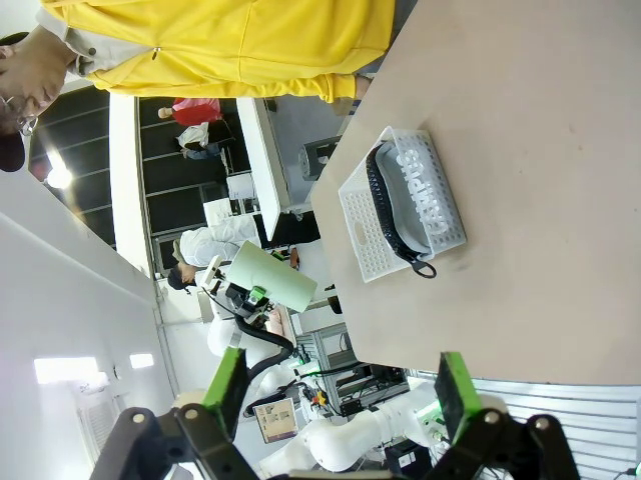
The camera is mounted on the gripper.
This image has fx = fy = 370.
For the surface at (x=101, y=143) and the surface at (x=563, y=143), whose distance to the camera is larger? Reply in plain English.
The surface at (x=101, y=143) is more distant.
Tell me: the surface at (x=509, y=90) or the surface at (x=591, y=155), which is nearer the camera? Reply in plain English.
The surface at (x=591, y=155), I think.
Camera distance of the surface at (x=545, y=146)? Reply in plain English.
Depth: 34.5 cm.
